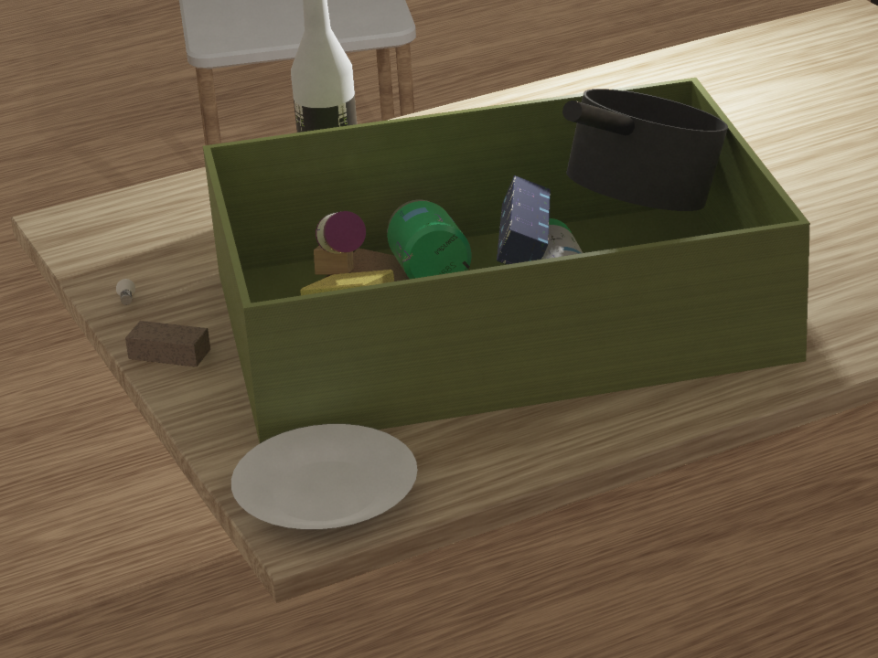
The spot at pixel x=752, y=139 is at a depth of 2.84 m.
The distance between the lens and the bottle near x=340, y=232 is 2.41 m.
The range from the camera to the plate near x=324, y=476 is 2.20 m.
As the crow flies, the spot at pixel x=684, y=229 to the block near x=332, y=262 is 0.44 m.
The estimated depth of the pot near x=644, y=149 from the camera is 2.40 m.
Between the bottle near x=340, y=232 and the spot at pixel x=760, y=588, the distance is 1.19 m.
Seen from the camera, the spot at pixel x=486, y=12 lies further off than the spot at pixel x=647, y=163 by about 2.98 m.
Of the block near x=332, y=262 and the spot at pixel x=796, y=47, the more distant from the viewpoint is the spot at pixel x=796, y=47.
